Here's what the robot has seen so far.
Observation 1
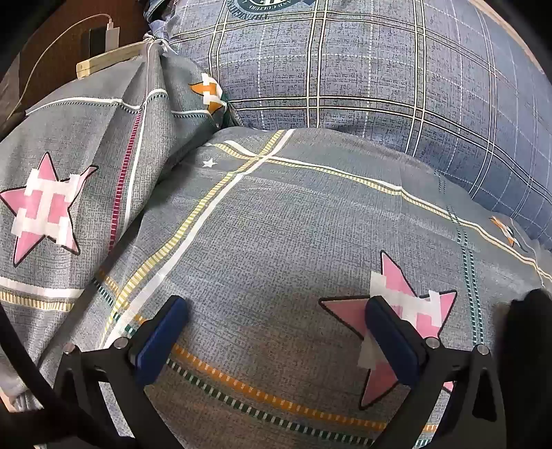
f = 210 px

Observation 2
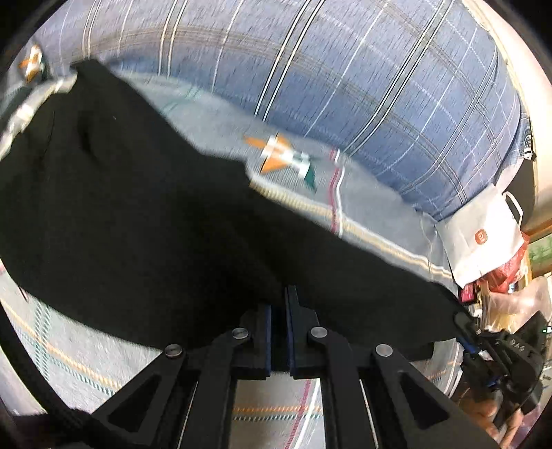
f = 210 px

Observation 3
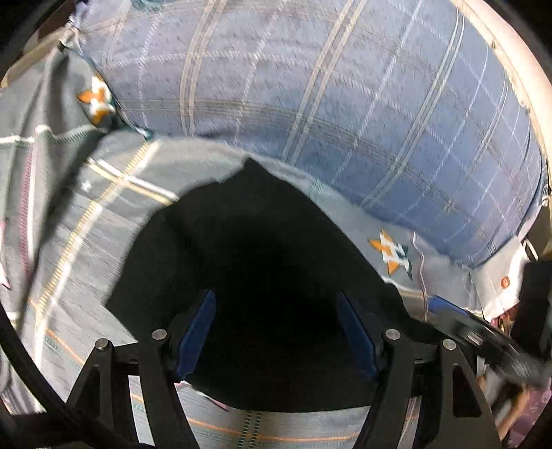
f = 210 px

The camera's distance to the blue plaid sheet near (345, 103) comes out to 8.5 inches.
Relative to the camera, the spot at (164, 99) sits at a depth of 8.5 inches.
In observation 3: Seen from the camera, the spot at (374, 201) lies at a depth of 12.6 inches.
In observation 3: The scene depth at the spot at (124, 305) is 5.6 inches.
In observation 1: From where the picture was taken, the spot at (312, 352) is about 3.6 inches away.
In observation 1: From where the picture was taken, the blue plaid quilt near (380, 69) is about 7.6 inches away.
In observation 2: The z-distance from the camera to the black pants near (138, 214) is 4.7 inches.
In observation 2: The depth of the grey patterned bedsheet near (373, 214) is 10.4 inches.
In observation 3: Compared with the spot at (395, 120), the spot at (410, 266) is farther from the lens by 2.9 inches.
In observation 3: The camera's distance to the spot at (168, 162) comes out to 9.1 inches.
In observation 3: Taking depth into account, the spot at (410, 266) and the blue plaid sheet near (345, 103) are 10.4 inches apart.
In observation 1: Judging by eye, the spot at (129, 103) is 6.2 inches from the camera.
